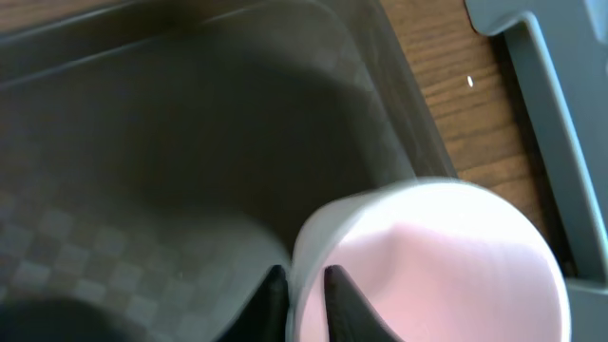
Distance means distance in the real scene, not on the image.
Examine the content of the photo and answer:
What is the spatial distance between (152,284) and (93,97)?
0.308ft

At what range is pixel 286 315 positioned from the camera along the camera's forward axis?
78 mm

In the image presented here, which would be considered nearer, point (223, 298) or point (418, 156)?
point (223, 298)

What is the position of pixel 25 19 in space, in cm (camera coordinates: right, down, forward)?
(-13.3, -7.2, 14.5)

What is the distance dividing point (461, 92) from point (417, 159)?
0.173 ft

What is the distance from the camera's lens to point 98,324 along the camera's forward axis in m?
0.140

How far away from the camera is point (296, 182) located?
0.160 m

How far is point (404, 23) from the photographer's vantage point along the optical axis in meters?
0.181

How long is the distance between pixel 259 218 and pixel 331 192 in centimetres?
3.9

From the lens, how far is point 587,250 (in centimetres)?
16.2

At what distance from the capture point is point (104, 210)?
0.144m

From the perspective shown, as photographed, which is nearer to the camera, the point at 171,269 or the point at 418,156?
the point at 171,269

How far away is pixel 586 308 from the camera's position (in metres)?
0.168

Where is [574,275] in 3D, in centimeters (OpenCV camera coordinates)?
(15.5, 6.0, 17.6)

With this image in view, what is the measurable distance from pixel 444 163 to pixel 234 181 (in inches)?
4.66

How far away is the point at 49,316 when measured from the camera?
0.449ft
